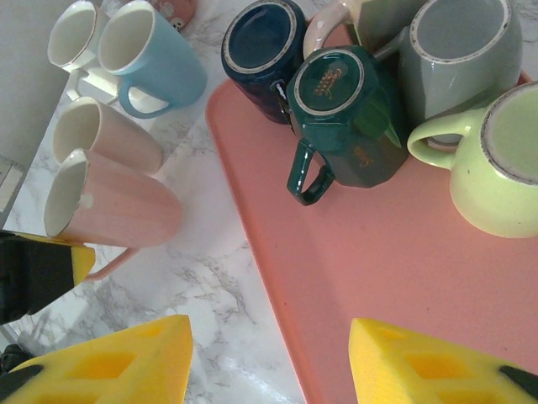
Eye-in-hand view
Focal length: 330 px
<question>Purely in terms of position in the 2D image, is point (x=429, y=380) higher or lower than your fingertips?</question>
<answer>In the 2D image, point (x=429, y=380) appears lower than the fingertips.</answer>
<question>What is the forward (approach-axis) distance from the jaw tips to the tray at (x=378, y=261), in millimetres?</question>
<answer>About 169 mm along the axis.</answer>
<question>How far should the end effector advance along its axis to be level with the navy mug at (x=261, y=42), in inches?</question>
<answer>9.6 in in the pointing direction.</answer>
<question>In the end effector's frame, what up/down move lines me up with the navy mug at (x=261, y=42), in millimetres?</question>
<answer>Shift 80 mm up.</answer>
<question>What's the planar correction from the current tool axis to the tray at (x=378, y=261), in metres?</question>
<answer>Move 0.092 m to the right and 0.091 m down.</answer>
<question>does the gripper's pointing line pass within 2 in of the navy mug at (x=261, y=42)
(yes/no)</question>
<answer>No.</answer>
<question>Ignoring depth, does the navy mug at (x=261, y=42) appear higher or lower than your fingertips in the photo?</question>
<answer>The navy mug at (x=261, y=42) is higher in the photo.</answer>
